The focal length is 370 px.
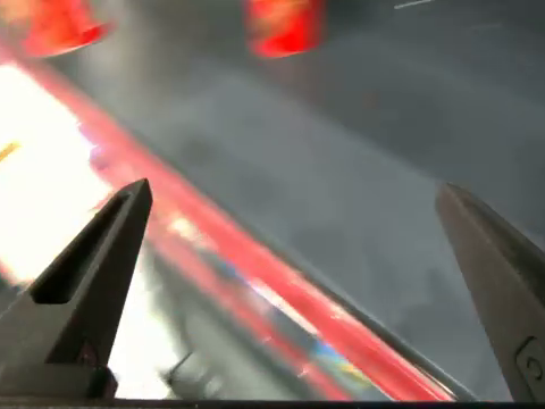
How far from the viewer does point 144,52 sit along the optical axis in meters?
0.456

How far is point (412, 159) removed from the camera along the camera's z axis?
0.336m

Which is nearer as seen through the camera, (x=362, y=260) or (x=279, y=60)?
(x=362, y=260)

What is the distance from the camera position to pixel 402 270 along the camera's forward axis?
289 millimetres

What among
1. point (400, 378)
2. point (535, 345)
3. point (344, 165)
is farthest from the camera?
point (344, 165)

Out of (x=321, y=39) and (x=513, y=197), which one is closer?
(x=513, y=197)

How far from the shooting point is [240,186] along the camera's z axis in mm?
339

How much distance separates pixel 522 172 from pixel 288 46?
0.884ft

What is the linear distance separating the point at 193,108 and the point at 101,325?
34.0cm

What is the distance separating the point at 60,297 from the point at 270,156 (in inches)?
11.09

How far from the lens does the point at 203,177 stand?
0.349m

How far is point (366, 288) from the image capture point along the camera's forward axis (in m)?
0.285

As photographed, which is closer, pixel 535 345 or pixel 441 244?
pixel 535 345

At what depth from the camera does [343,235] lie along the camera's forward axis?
0.306 meters

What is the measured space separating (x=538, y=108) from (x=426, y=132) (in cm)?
11.4

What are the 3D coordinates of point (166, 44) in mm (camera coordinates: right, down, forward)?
(-133, -200, 460)

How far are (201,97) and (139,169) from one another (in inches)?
4.20

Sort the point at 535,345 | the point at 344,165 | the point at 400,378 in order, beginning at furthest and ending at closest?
1. the point at 344,165
2. the point at 400,378
3. the point at 535,345

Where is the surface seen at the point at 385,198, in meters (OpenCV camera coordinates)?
(0.098, -0.005, 0.319)

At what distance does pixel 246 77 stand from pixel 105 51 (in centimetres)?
20.0

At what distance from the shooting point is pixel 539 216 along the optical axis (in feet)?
0.985

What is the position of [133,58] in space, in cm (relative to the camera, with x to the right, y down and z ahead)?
(-17.2, -18.1, 45.3)

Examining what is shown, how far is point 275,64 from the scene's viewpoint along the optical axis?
420 mm
